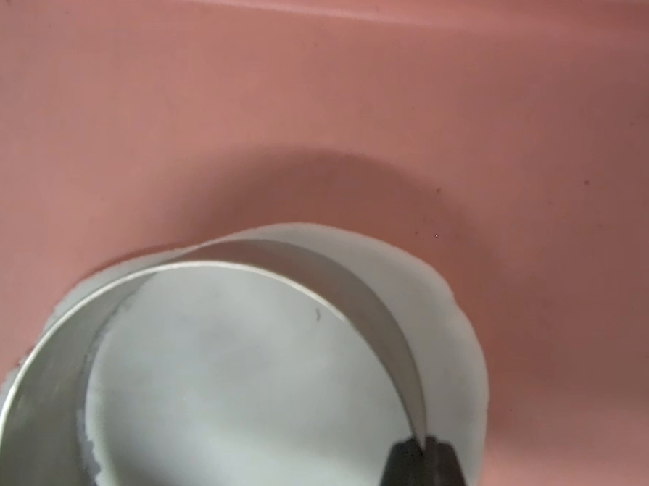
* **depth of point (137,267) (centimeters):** 12.7
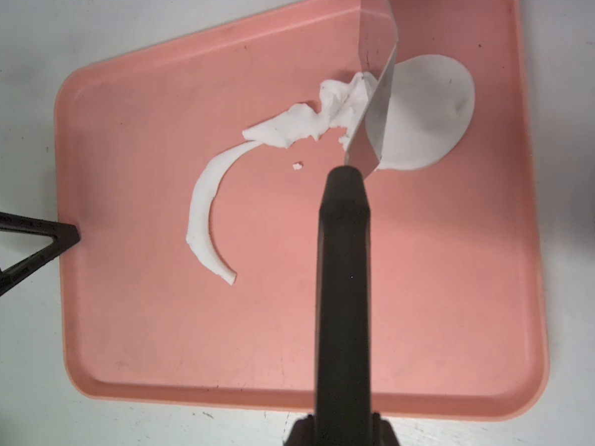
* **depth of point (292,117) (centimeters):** 25.8
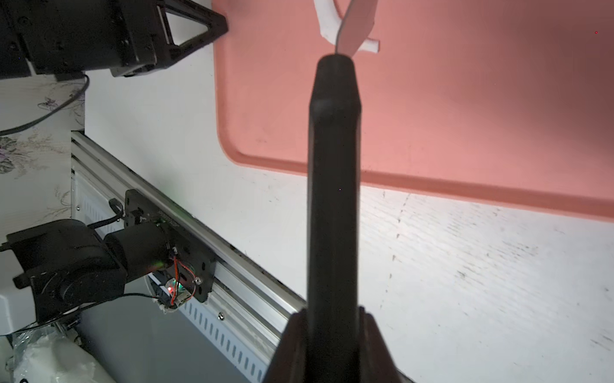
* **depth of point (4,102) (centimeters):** 48.4
